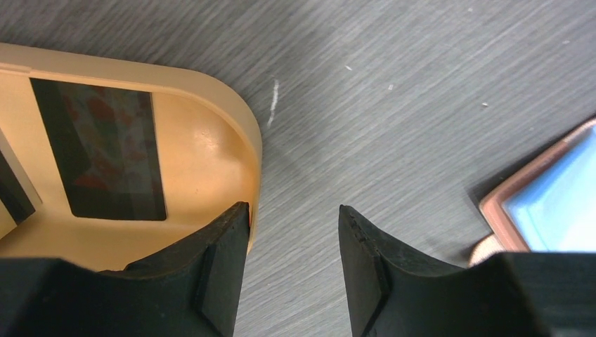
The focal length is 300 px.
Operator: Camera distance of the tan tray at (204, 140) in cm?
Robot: Approximately 15.7 cm.
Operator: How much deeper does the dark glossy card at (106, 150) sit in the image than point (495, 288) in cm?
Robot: Approximately 12.1 cm.
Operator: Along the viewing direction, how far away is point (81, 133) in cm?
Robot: Approximately 15.1 cm.
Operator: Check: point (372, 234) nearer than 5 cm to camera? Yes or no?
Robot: No.
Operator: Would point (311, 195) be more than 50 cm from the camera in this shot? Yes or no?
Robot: No.
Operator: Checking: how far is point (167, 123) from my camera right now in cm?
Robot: Approximately 15.1 cm.
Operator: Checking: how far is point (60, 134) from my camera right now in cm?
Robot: Approximately 15.1 cm.
